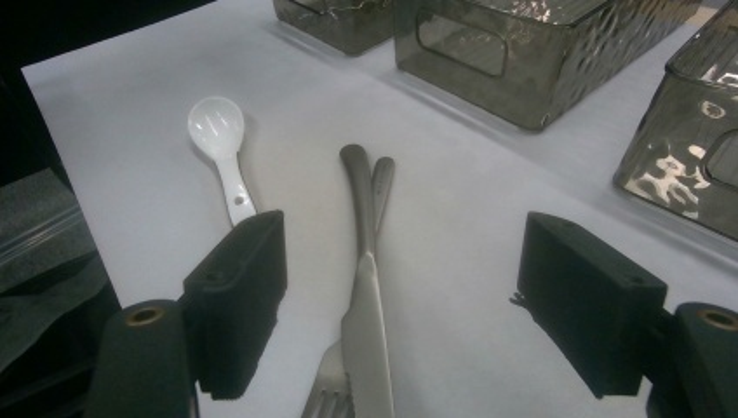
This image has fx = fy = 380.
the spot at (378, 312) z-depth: 17.9 centimeters.
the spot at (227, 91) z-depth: 35.1 centimeters.
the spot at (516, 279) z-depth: 19.7 centimeters.
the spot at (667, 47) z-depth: 32.4 centimeters.
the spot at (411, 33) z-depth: 30.7 centimeters.
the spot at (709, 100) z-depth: 16.8 centimeters.
